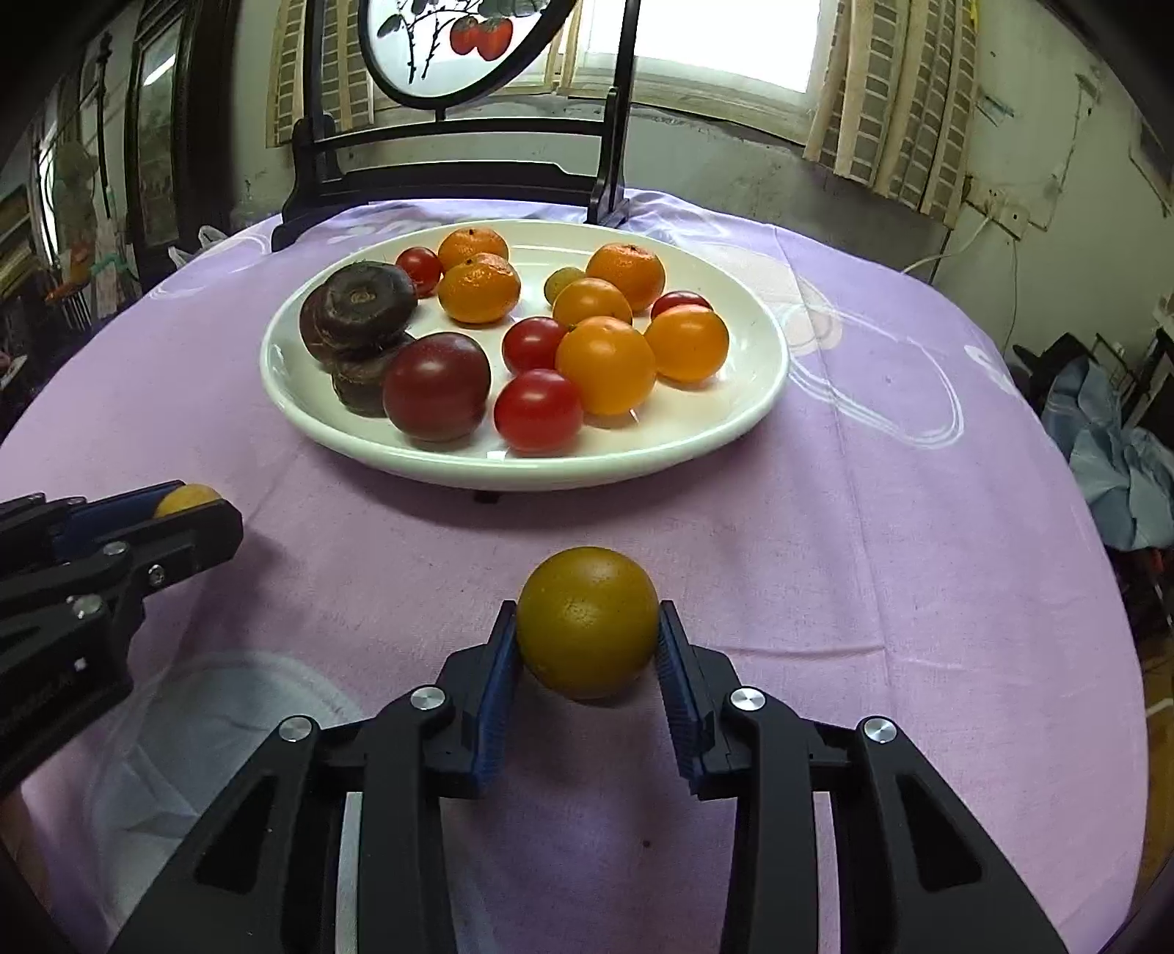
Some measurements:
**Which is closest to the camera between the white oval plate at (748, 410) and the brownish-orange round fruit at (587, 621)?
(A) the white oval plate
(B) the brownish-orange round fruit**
B

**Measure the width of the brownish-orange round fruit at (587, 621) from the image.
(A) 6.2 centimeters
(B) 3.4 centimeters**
B

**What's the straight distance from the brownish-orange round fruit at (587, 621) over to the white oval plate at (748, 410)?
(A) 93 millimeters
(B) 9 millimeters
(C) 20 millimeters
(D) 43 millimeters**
A

